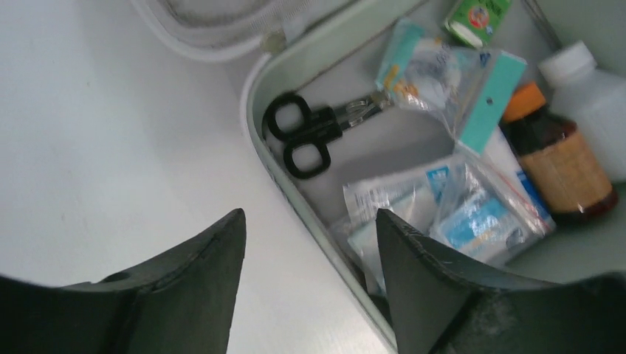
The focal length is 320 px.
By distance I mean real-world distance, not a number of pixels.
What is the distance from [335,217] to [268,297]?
0.082 meters

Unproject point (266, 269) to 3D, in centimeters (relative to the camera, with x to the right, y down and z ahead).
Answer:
(-3.9, 7.0, 24.8)

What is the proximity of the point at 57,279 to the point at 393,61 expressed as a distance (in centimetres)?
29.3

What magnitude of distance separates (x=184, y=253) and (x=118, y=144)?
18.6 cm

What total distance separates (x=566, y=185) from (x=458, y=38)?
129 millimetres

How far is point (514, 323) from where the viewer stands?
0.052 m

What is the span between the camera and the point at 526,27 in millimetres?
251

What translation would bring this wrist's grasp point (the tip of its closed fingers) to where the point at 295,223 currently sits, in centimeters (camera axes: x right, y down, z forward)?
(-1.3, 1.7, 9.9)

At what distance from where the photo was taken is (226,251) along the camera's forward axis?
11.4 cm

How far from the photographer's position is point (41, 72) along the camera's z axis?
0.752 ft

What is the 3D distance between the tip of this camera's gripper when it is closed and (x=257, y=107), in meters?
0.077

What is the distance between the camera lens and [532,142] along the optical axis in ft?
0.723

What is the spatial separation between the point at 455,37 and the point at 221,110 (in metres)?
0.187

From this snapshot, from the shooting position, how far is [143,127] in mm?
237

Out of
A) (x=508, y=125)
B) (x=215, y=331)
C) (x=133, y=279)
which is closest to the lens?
(x=133, y=279)

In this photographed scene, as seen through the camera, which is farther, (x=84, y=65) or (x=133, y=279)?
(x=84, y=65)

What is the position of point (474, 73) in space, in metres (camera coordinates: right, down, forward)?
(0.112, -0.075, 0.222)

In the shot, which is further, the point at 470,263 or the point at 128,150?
the point at 128,150

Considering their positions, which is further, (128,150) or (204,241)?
(128,150)

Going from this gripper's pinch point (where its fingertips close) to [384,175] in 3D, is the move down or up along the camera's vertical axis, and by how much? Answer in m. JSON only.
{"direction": "up", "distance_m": 0.021}

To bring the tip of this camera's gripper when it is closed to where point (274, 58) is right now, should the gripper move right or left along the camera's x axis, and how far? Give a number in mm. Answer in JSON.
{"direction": "left", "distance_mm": 19}

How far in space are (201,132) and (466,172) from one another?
0.193m

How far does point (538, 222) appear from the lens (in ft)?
0.719

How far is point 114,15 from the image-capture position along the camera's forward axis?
23.2cm

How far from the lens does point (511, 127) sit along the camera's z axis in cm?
22.9

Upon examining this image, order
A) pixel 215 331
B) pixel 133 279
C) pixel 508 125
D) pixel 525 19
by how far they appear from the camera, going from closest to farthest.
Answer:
pixel 133 279, pixel 215 331, pixel 508 125, pixel 525 19

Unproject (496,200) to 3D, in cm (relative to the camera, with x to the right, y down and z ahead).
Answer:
(12.2, 1.4, 21.4)
